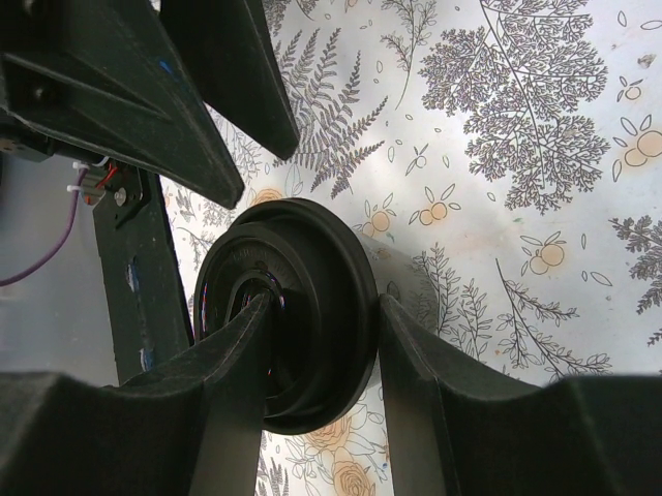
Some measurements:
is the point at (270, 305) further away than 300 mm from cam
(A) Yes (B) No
B
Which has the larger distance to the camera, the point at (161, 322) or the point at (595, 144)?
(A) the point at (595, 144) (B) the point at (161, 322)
B
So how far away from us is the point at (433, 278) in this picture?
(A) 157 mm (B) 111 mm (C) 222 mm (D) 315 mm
C
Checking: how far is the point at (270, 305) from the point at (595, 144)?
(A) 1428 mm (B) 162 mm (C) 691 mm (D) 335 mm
B
